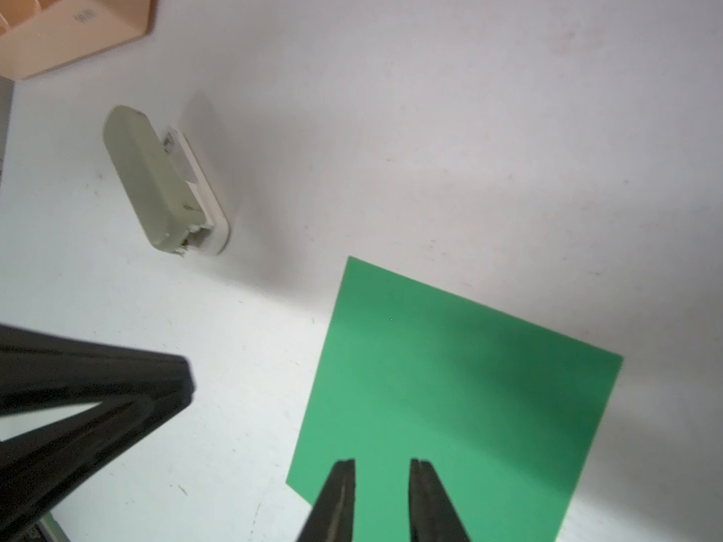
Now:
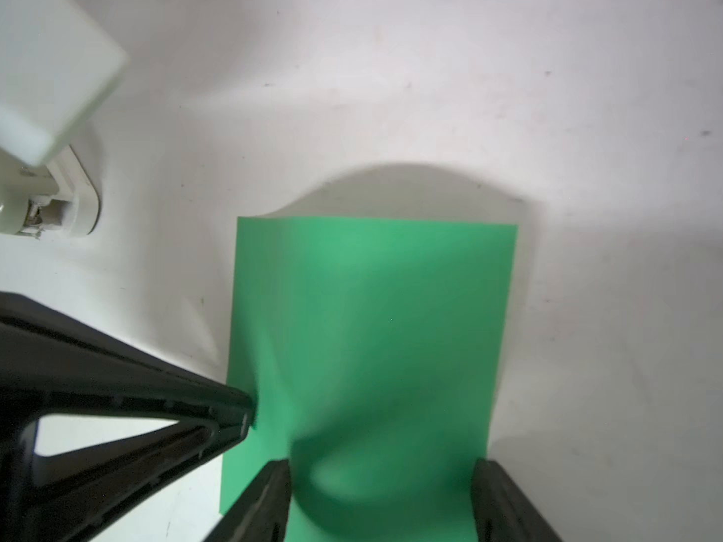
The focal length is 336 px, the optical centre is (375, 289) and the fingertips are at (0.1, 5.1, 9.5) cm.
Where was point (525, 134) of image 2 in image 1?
[604, 224]
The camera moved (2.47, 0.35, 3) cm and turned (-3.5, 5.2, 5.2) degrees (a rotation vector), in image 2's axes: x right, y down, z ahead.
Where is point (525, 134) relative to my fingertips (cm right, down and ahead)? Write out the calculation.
Same point in image 1: (604, 224)
Lens distortion: small, but non-square pixels can throw off triangulation
Depth: about 8.5 cm
Right of the camera: about 3.8 cm
Down from the camera: about -3.6 cm
From the fingertips = (right, down, depth) - fingertips = (3.8, -3.6, 8.5) - (0.1, 5.1, 9.5) = (3.7, -8.7, -1.0) cm
If I closed now, would that point be between the fingertips? no
